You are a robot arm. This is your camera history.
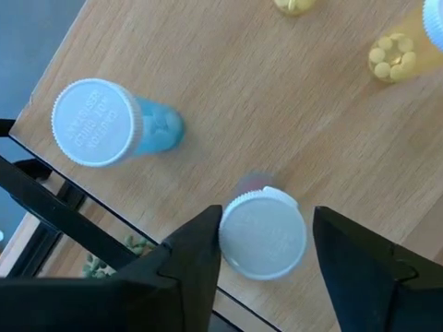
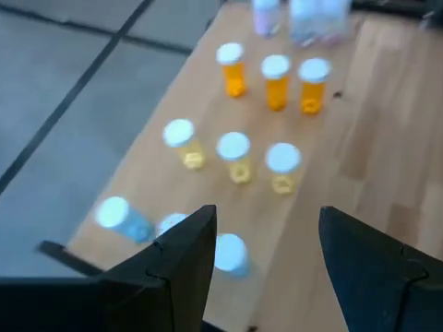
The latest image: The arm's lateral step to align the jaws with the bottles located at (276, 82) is 1.9 centimetres right.
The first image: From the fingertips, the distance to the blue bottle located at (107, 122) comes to 6.4 centimetres.
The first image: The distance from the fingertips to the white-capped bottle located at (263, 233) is 2.4 centimetres.
